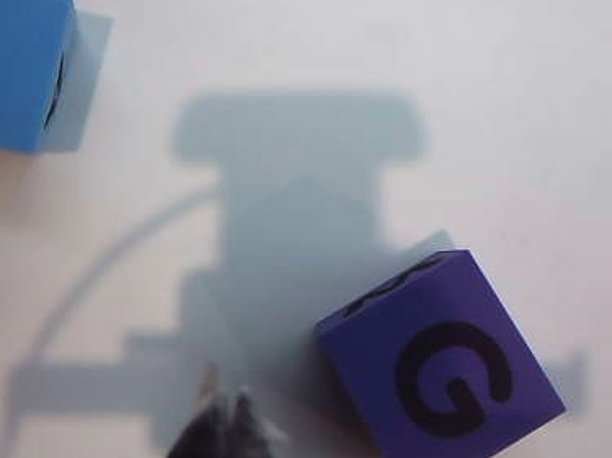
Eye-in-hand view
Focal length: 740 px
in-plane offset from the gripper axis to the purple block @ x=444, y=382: Right: 1.9in; down: 3.5in.
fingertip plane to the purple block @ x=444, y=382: 3.0in.
